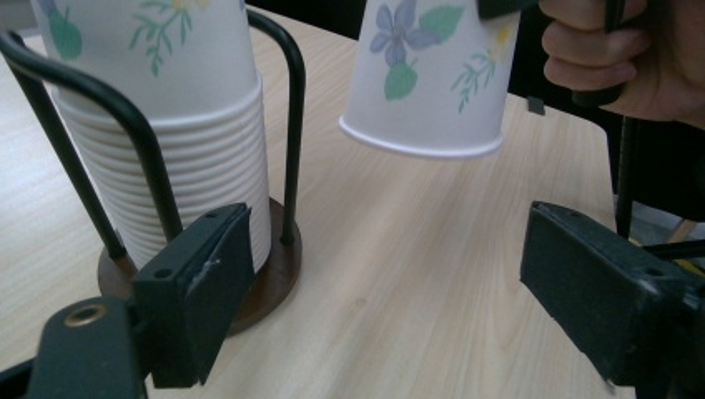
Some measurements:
Looking through the camera, point (411, 301) is about 0.213 m away.
Measured from the camera, point (285, 311) is 0.196 m away.
Point (494, 240) sits 0.263 m from the camera.
Between point (190, 373) and point (494, 240), the distance is 0.238 m.
The nearer to the camera, of point (190, 373) and point (268, 231), is point (190, 373).
Looking at point (255, 170) and point (436, 343), the one further back is point (436, 343).
